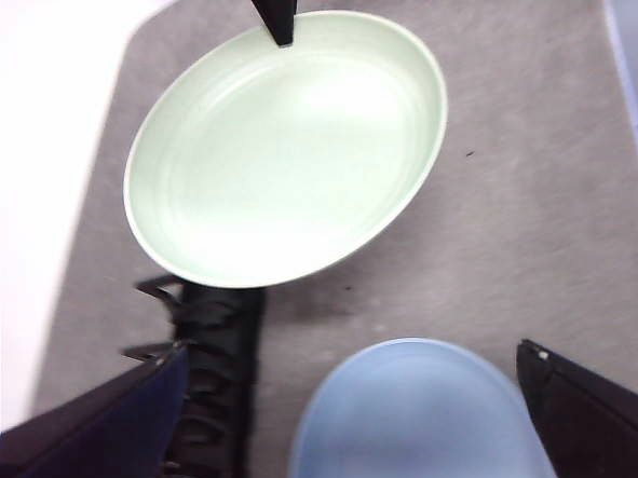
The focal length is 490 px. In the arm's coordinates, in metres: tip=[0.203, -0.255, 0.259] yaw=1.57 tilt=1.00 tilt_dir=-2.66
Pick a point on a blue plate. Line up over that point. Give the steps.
Blue plate: at (416, 431)
Going straight down, the gripper lands at: (582, 449)
Gap right in the picture: about -0.111 m
Gap up in the picture: about 0.019 m
Picture right, in the arm's axes = (cos(yaw), sin(yaw)) = (cos(1.57), sin(1.57)) = (0.001, 1.000)
Picture up, in the arm's axes = (-sin(yaw), cos(yaw)) = (-1.000, 0.001)
Move = gap right * picture right + gap up * picture up = -0.111 * (0.001, 1.000) + 0.019 * (-1.000, 0.001) = (-0.019, -0.111) m
Goal = tip + move = (0.203, -0.255) + (-0.019, -0.111) = (0.184, -0.366) m
Distance to move = sqrt((-0.019)^2 + (-0.111)^2) = 0.113 m
Already lined up (within 0.02 m)? 0.113 >= 0.02, so no
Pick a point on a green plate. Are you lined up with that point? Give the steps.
Green plate: at (276, 156)
Going straight down, the gripper lands at: (582, 449)
Gap right in the picture: about -0.114 m
Gap up in the picture: about 0.175 m
Picture right, in the arm's axes = (cos(yaw), sin(yaw)) = (cos(1.57), sin(1.57)) = (0.001, 1.000)
Picture up, in the arm's axes = (-sin(yaw), cos(yaw)) = (-1.000, 0.001)
Move = gap right * picture right + gap up * picture up = -0.114 * (0.001, 1.000) + 0.175 * (-1.000, 0.001) = (-0.175, -0.114) m
Goal = tip + move = (0.203, -0.255) + (-0.175, -0.114) = (0.028, -0.369) m
Distance to move = sqrt((-0.175)^2 + (-0.114)^2) = 0.209 m
Lined up (within 0.02 m)? 0.209 >= 0.02, so no
